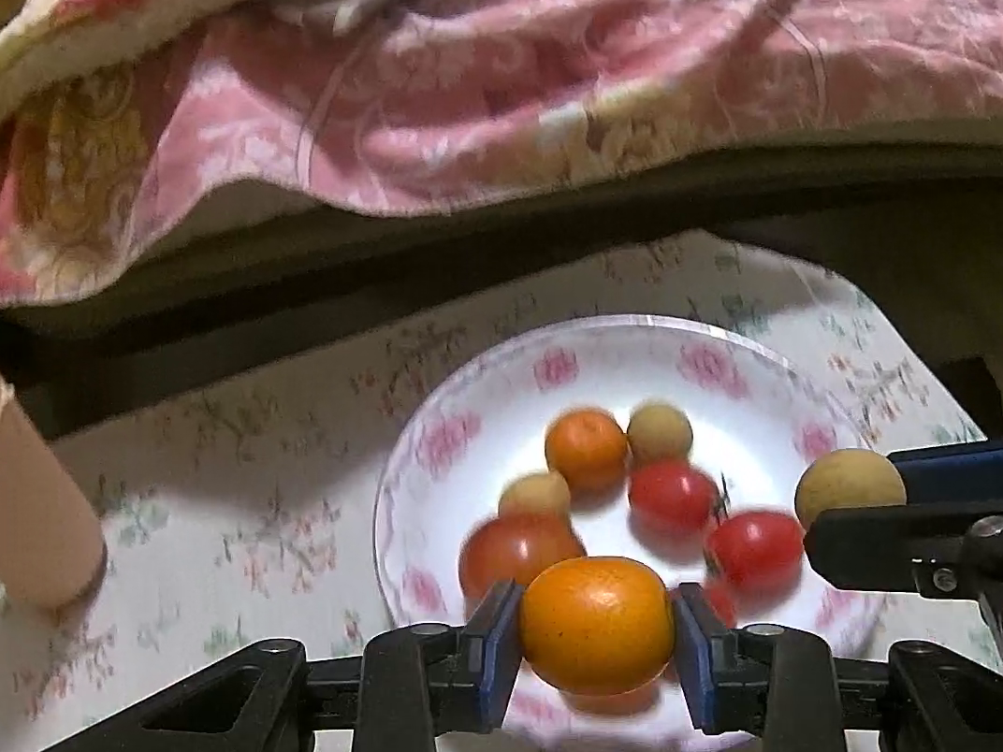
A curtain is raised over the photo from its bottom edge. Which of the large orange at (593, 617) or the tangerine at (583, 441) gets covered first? The large orange.
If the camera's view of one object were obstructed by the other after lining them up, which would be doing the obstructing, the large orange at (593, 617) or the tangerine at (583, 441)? The large orange.
